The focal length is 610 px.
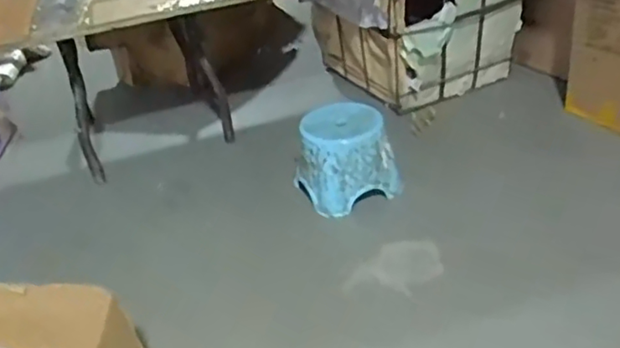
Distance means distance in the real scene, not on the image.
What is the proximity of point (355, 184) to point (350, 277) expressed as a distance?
0.326 meters

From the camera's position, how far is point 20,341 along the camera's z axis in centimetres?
126.5

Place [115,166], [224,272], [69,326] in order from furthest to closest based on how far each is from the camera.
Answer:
[115,166] > [224,272] > [69,326]

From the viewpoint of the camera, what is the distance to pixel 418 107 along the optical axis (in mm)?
2233

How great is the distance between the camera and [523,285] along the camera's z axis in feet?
5.016

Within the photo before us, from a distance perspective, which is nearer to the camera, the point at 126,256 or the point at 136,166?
the point at 126,256

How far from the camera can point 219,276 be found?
207.6 centimetres

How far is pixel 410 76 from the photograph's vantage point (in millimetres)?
2209

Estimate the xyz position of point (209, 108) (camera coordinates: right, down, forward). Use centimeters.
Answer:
(-40.2, -26.4, 246.3)

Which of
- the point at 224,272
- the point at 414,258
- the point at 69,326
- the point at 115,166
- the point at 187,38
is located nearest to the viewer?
the point at 69,326

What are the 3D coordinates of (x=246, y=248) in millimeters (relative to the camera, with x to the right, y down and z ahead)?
(-221, 259, 2147)

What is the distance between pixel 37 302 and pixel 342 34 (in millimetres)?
1609

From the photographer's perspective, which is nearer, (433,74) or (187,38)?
(433,74)

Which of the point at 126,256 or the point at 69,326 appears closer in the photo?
the point at 69,326

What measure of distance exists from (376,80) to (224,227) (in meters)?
0.802

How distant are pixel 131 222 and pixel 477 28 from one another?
1.344 metres

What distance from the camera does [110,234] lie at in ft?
6.756

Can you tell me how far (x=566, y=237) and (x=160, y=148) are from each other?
1.461m

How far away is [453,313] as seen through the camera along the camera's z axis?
149.7 cm

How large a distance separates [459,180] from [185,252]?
0.964 m

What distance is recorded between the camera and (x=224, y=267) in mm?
2038

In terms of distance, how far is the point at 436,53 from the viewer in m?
2.116

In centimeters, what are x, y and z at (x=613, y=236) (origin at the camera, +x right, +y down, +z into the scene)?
(93.5, 19.2, 188.9)
